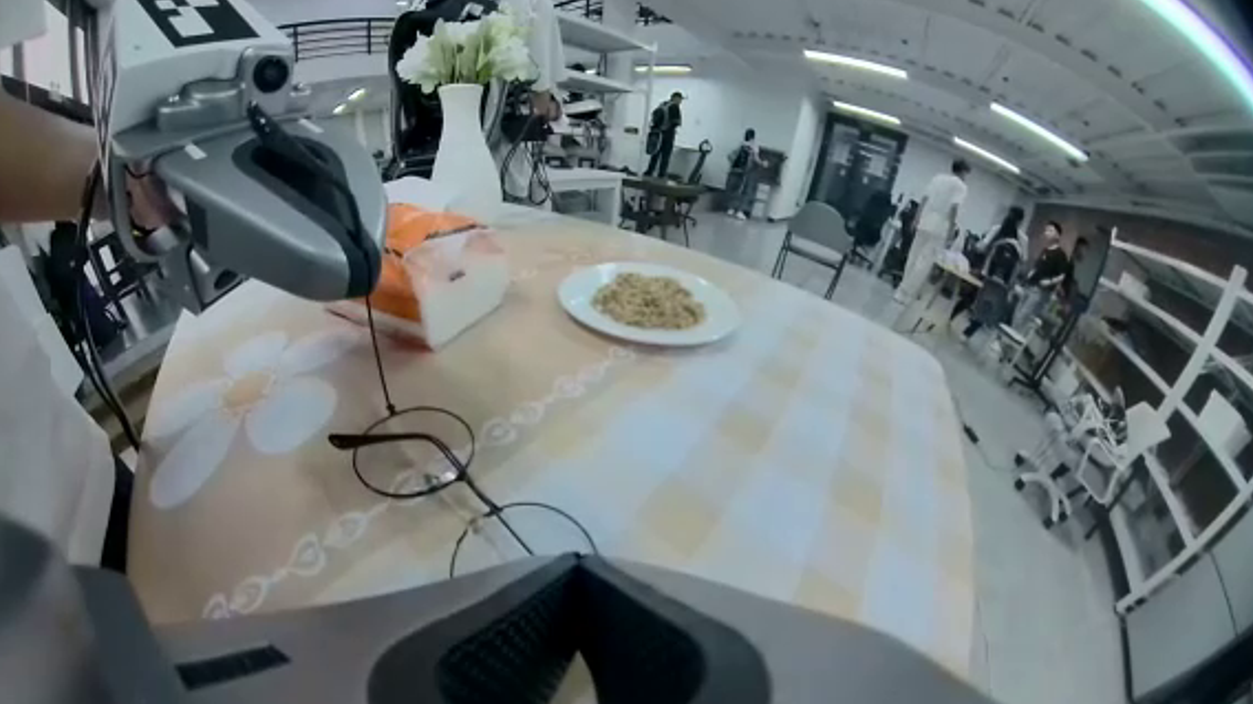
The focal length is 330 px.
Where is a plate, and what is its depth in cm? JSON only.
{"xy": [587, 281], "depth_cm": 29.5}
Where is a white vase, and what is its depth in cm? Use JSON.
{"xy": [464, 166], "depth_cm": 39.1}
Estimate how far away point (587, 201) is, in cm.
301.3
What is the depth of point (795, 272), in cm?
298.1
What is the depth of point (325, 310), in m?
0.255
